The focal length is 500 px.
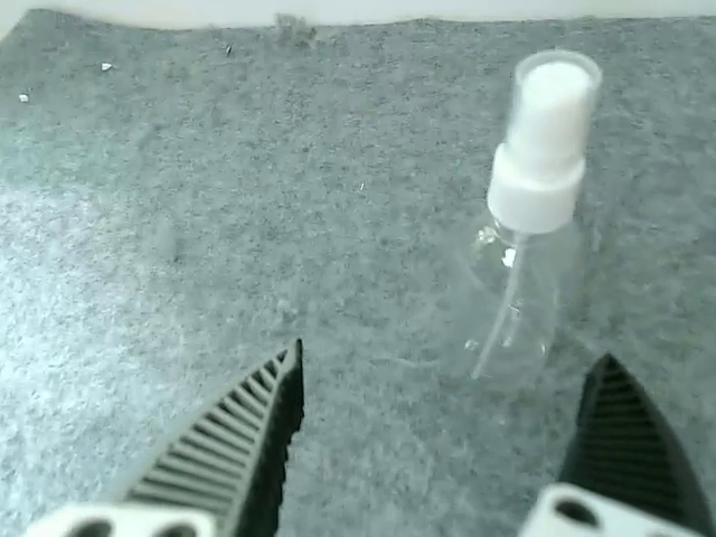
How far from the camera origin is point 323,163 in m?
0.287

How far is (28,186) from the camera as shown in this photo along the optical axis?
31.2 centimetres

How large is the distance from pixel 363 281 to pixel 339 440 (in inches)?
2.96

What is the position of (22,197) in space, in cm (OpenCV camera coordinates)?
(-20.3, -4.6, 30.9)

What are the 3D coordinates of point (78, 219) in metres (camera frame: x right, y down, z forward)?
(-0.159, -0.031, 0.292)

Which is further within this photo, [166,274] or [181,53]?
[181,53]

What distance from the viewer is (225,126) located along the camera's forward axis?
0.315 meters

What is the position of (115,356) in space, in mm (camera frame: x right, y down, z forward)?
(-116, 40, 246)

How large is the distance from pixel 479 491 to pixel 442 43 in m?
0.272

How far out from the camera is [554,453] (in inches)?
7.70

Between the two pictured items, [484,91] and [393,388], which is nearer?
[393,388]

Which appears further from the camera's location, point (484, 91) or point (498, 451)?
point (484, 91)

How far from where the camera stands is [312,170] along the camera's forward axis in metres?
0.286

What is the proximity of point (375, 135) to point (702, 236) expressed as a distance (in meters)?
0.171

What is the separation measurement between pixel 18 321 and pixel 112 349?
62mm

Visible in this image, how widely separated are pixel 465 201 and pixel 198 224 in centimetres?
14.4

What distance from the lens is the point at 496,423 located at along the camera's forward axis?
0.205 metres

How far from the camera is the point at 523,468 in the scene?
0.637 feet

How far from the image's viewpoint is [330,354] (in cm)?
22.8

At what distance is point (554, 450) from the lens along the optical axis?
0.643 feet

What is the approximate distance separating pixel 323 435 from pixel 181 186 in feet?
0.551
